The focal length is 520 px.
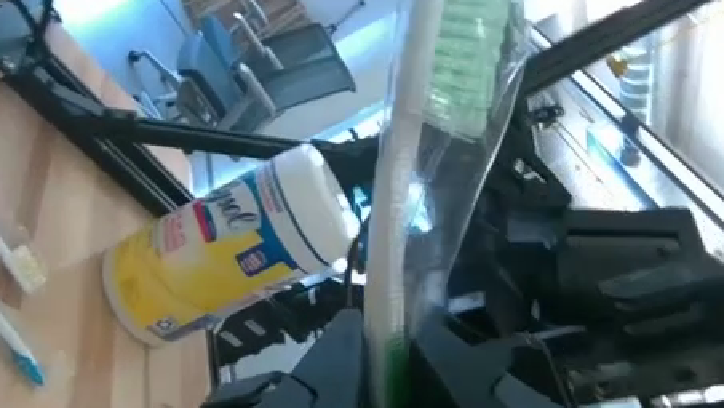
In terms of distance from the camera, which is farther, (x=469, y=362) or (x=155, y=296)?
(x=155, y=296)

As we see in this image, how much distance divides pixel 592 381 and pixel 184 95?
7.691 feet

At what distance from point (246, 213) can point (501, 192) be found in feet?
0.77

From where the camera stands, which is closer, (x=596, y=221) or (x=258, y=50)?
(x=596, y=221)

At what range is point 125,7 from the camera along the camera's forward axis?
10.494 feet

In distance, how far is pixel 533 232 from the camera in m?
0.24

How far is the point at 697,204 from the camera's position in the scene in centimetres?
404.0

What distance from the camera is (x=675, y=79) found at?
4.18 meters

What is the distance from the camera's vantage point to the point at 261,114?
7.673ft

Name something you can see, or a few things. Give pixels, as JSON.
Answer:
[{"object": "clear wrapper", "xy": [421, 181]}]

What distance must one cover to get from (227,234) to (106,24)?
113.70 inches

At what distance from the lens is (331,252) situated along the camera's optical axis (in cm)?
43.6

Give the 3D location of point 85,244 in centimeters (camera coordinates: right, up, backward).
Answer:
(-24.2, -3.5, -43.8)

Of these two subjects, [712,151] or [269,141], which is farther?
[712,151]

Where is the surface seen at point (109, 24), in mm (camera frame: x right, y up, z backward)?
(-1403, 992, -2847)

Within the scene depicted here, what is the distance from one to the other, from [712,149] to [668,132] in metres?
0.37

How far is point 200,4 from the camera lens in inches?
158.13

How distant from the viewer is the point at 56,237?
0.41 m
